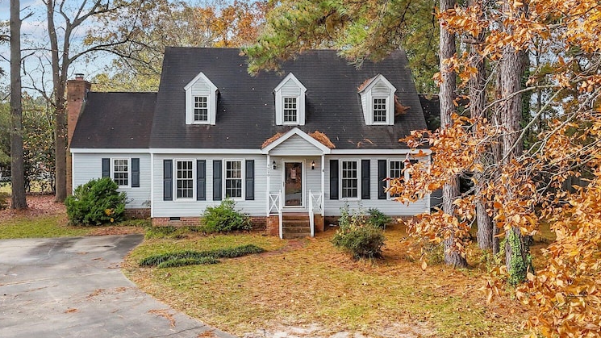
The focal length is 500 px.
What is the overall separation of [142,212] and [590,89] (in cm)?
1829

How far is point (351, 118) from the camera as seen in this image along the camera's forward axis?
1938cm

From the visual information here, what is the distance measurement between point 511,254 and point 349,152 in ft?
30.2

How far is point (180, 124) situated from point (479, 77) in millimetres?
11122

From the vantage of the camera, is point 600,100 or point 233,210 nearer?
point 600,100

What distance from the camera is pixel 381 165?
1872 cm

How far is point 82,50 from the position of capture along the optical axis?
28.5 metres

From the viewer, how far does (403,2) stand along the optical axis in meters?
12.6

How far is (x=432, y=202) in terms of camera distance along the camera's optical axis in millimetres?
20270

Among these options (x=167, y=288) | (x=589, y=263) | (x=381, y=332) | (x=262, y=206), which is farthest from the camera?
(x=262, y=206)

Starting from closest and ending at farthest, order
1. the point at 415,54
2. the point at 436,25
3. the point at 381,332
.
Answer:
the point at 381,332 < the point at 436,25 < the point at 415,54

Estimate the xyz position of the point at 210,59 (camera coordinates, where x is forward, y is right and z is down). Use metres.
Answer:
(20.67, -3.71, -4.54)

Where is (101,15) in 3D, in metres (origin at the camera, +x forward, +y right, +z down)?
(29.27, -11.72, -9.02)

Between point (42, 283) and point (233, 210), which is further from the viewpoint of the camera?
point (233, 210)

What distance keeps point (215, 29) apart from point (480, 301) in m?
29.1

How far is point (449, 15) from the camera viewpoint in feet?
14.3

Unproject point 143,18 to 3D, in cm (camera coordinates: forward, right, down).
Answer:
(2785, -876, -840)

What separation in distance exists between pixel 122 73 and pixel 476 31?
3581 cm

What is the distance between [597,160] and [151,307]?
725cm

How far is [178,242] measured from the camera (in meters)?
15.5

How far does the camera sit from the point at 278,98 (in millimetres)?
18910

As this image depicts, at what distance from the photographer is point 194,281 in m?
10.6
